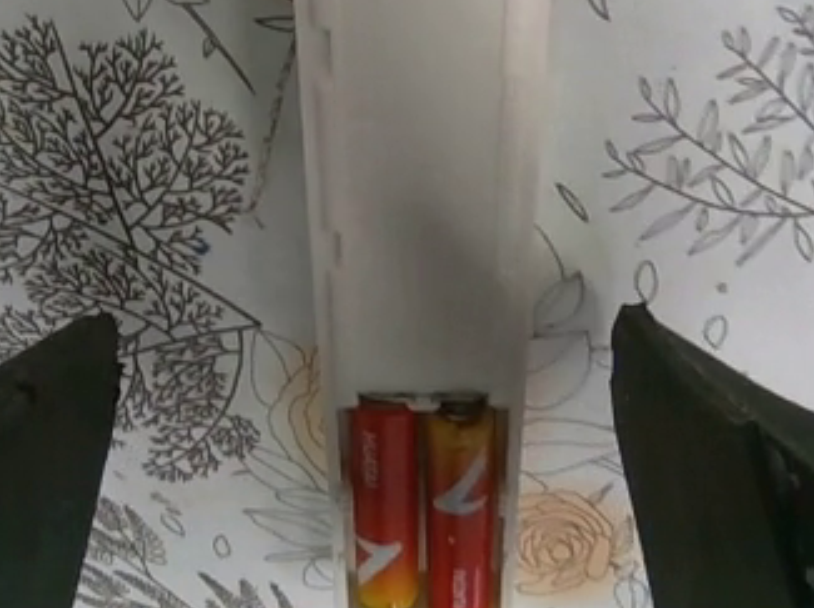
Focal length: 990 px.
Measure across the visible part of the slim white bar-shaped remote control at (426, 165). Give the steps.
Real size ≈ 2.8 cm
Opposite edges: (307, 168), (537, 163)
Apparent size = √((537 − 307)² + (168 − 163)²) = 230 px
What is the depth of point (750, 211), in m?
0.15
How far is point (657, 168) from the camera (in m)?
0.14
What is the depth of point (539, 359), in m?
0.16
